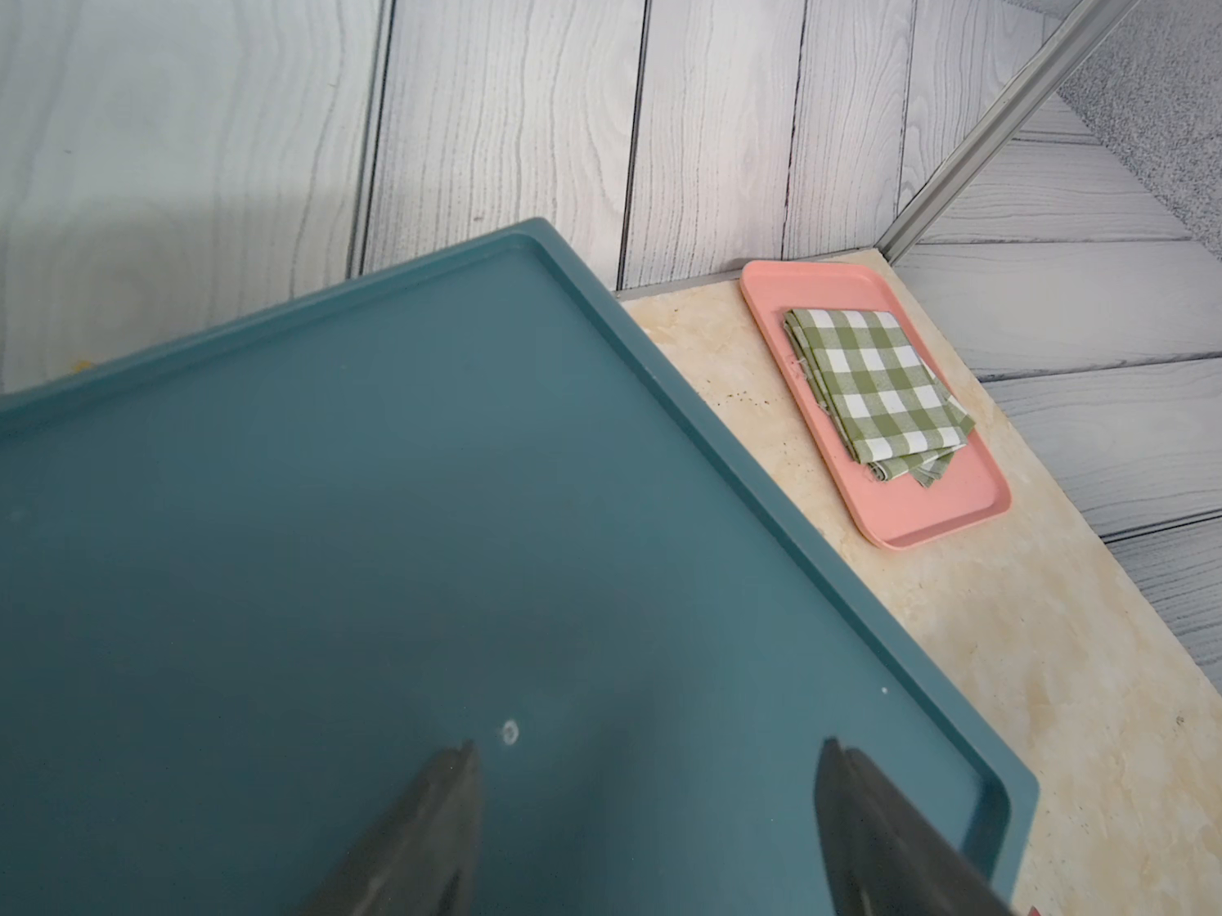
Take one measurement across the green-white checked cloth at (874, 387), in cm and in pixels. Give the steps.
Real span ≈ 19.6 cm
Edges: (815, 309), (940, 475)
Span in pixels = √((940 − 815)² + (475 − 309)²) = 208 px
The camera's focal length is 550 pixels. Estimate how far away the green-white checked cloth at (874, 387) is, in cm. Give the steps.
Depth = focal length × real span / span in pixels = 550 × 19.6 / 208 = 51.8 cm
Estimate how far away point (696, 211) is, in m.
0.487
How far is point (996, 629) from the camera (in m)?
0.484
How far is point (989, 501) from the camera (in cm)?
55.2
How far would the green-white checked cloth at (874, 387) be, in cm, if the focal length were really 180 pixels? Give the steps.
Depth = focal length × real span / span in pixels = 180 × 19.6 / 208 = 17.0 cm
